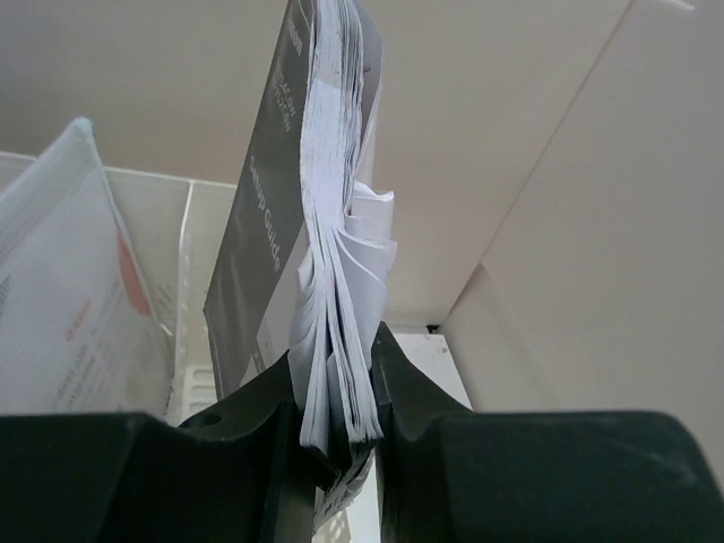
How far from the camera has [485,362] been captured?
642 mm

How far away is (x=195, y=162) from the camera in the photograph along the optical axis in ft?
1.588

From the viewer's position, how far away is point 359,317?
0.327 ft

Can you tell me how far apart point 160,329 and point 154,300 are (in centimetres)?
3.7

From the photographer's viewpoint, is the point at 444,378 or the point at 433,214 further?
the point at 444,378

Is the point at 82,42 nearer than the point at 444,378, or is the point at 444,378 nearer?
the point at 82,42

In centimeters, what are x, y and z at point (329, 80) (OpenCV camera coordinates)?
(-0.8, -4.8, 11.0)

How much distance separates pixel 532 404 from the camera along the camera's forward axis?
1.780 ft

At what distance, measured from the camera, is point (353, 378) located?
0.088 meters

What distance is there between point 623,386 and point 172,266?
1.502 ft

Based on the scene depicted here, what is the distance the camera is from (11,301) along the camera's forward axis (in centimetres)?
25.3

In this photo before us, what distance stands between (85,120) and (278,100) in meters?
0.225

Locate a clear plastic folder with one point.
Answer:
(68, 283)

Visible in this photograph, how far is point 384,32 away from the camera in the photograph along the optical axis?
1.399 feet

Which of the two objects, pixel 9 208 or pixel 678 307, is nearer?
pixel 9 208

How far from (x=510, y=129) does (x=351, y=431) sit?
0.515 meters

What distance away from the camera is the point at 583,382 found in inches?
18.56

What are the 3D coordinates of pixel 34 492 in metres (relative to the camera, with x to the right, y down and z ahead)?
(-0.023, 0.015, 0.030)
